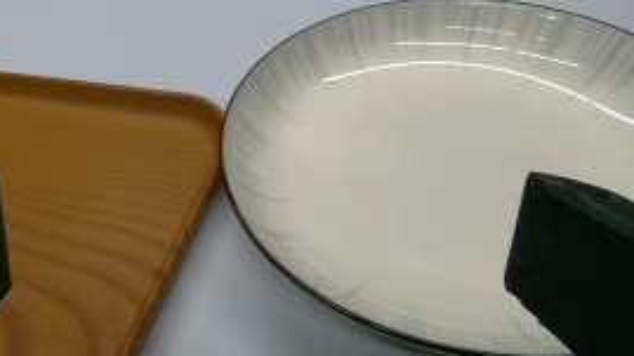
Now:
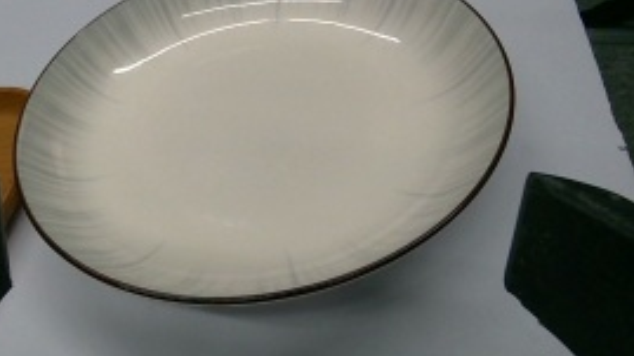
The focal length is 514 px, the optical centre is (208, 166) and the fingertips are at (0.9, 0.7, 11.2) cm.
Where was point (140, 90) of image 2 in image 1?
[321, 115]
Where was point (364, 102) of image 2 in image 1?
[568, 163]
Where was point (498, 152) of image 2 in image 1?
out of view
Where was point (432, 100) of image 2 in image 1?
out of view
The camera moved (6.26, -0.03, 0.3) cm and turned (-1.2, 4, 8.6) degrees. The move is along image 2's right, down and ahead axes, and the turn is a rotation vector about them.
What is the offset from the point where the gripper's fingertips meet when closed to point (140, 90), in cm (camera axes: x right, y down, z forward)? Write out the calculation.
Match in image 1: (321, 115)
Lens distortion: small
Without the rotation = (321, 115) rotated by (1.2, -4, -8.6) degrees = (275, 91)
Shift in x = 275 - 140 = 135 px
Pixels from centre = 275 - 208 = 67 px
Depth = (focal length * move right - pixels from centre * move ahead) / shift = (514 * 6.26 - 67 * 0.3) / 135 = (3217.64 - 20.1) / 135 = 3197.54 / 135 = 23.7 cm
Right of the camera = (x - centre x) * depth / focal length = (140 - 208) * 23.7 / 514 = -3.1 cm
Down from the camera = (y - centre y) * depth / focal length = (90 - 166) * 23.7 / 514 = -3.5 cm
From the fingertips = (right, down, depth) - fingertips = (-3.1, -3.5, 23.7) - (0.9, 0.7, 11.2) = (-4.0, -4.2, 12.5) cm
Would closing now pinch that exact spot? no
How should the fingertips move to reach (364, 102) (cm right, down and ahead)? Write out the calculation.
Match in image 1: (568, 163)
Lens distortion: small
Without the rotation = (568, 163) rotated by (1.2, -4, -8.6) degrees = (512, 104)
Shift in x = 512 - 364 = 148 px
Pixels from centre = 512 - 208 = 304 px
Depth = (focal length * move right - pixels from centre * move ahead) / shift = (514 * 6.26 - 304 * 0.3) / 148 = (3217.64 - 91.2) / 148 = 3126.44 / 148 = 21.1 cm
Right of the camera = (x - centre x) * depth / focal length = (364 - 208) * 21.1 / 514 = 6.4 cm
Down from the camera = (y - centre y) * depth / focal length = (102 - 166) * 21.1 / 514 = -2.6 cm
From the fingertips = (right, down, depth) - fingertips = (6.4, -2.6, 21.1) - (0.9, 0.7, 11.2) = (5.5, -3.3, 9.9) cm
Would closing now pinch that exact spot? no
